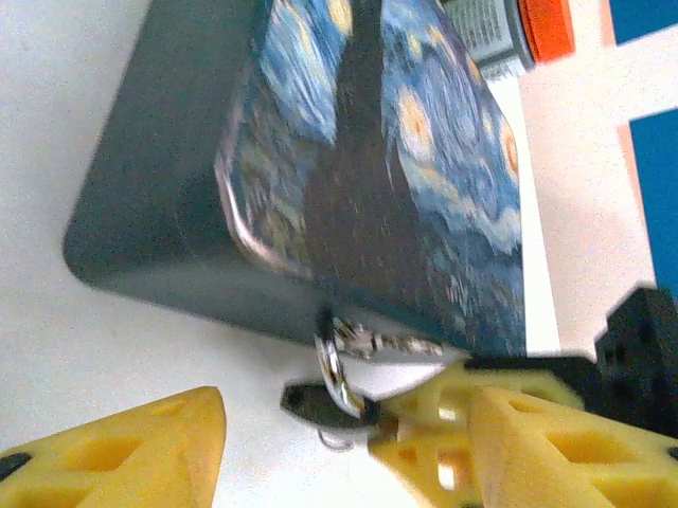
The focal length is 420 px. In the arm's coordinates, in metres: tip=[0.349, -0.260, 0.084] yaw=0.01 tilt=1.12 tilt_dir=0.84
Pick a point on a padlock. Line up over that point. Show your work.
Padlock: pixel (323, 405)
Where the gripper would land: (176, 398)
Offset right in the image ≈ 0.021 m
Offset up in the image ≈ -0.002 m
Image right, in the arm's axes = (cos(yaw), sin(yaw)) = (cos(0.01), sin(0.01)) = (1.000, 0.010)
Image up, in the arm's axes = (-sin(yaw), cos(yaw)) = (-0.010, 1.000)
Move = offset right * image right + offset up * image up = 0.021 * (1.000, 0.010) + (-0.002) * (-0.010, 1.000) = (0.021, -0.002) m
New position = tip + move = (0.349, -0.260) + (0.021, -0.002) = (0.370, -0.262) m
Length of the move = sqrt(0.021^2 + (-0.002)^2) = 0.021 m
Lined up to begin with (within 0.02 m)? 0.021 >= 0.02, so no
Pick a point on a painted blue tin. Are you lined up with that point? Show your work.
Painted blue tin: pixel (424, 180)
Where the gripper would land: (176, 398)
Offset right in the image ≈ 0.026 m
Offset up in the image ≈ 0.063 m
Image right, in the arm's axes = (cos(yaw), sin(yaw)) = (cos(0.01), sin(0.01)) = (1.000, 0.010)
Image up, in the arm's axes = (-sin(yaw), cos(yaw)) = (-0.010, 1.000)
Move = offset right * image right + offset up * image up = 0.026 * (1.000, 0.010) + 0.063 * (-0.010, 1.000) = (0.025, 0.063) m
New position = tip + move = (0.349, -0.260) + (0.025, 0.063) = (0.374, -0.197) m
Length of the move = sqrt(0.025^2 + 0.063^2) = 0.068 m
Lined up (within 0.02 m)? 0.068 >= 0.02, so no
